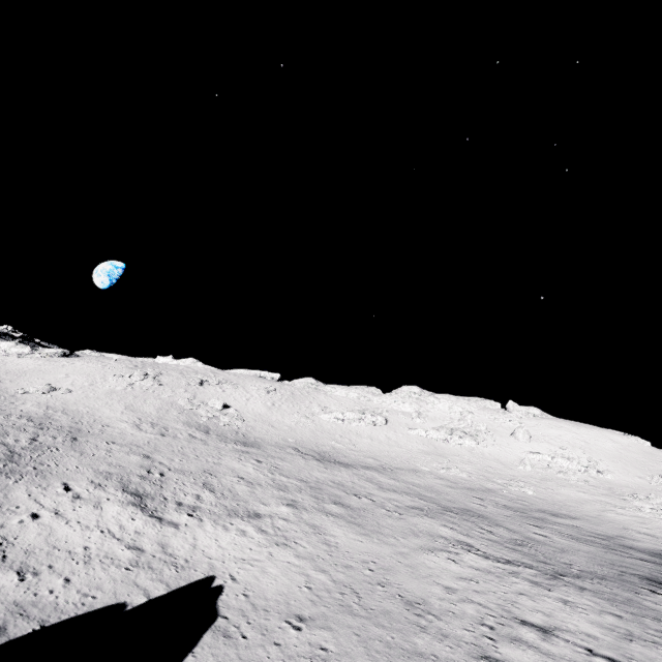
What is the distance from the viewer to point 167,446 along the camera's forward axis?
1272 inches

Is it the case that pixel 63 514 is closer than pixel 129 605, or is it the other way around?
pixel 129 605

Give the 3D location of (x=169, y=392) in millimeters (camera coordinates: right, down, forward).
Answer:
(-25141, 9558, 51406)

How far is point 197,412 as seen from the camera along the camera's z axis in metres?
47.8

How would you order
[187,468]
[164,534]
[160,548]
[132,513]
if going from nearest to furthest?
[160,548]
[164,534]
[132,513]
[187,468]

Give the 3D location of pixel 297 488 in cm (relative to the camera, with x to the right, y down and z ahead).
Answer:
(-282, 1322, 2775)

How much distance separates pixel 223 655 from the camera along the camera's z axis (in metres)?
10.9

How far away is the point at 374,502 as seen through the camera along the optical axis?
27438 millimetres

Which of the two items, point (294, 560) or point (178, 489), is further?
point (178, 489)

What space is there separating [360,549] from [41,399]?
139ft

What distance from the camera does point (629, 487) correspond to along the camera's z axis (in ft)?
143

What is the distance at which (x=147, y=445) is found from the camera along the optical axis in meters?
31.3

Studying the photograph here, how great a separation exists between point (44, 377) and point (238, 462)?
36.8 metres

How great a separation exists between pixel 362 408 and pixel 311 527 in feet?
152

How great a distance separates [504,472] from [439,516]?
2702cm

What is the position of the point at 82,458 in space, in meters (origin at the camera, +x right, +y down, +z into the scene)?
(-18.80, 9.65, 25.02)

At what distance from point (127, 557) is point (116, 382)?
4231 centimetres

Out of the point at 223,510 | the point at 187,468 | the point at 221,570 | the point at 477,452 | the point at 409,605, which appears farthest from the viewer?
the point at 477,452

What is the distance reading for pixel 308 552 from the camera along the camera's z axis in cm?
1834

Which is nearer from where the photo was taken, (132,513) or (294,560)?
(294,560)

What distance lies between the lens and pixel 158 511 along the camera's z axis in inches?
802

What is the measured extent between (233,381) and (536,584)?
56177 millimetres

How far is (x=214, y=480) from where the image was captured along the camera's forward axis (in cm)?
2642
